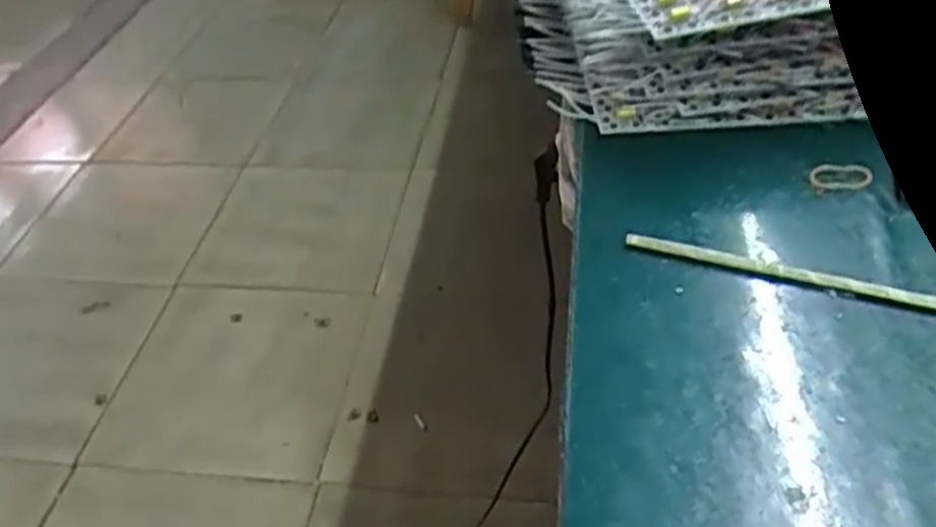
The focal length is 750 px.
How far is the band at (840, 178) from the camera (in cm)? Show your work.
Opposite edges: (808, 177), (873, 177)
Real span ~ 3.9 cm
Apparent span = 873 - 808 = 65 px
Depth = focal length * real span / apparent span = 750 * 3.9 / 65 = 45.0 cm
